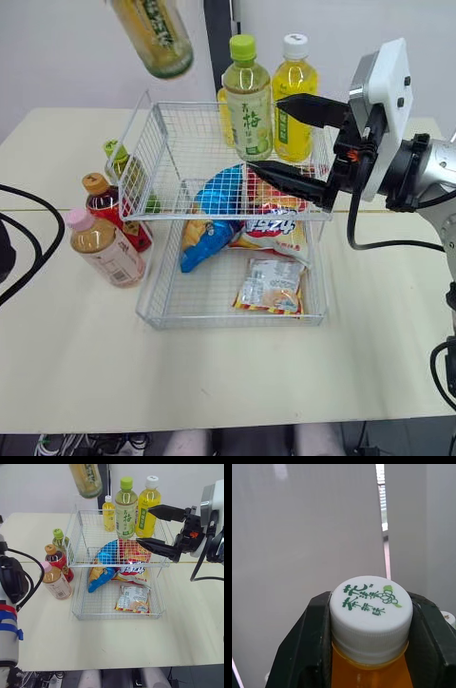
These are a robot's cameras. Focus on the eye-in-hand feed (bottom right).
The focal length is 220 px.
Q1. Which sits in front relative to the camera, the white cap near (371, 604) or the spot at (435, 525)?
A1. the white cap near (371, 604)

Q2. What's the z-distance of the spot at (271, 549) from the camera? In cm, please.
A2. around 66.9 centimeters

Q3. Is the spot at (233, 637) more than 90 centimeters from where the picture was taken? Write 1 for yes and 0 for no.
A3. 0

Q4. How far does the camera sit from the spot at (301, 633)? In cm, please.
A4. around 6.7 centimeters

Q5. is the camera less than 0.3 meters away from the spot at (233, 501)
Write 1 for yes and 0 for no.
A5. 0

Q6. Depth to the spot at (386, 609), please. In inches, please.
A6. around 3.0 inches

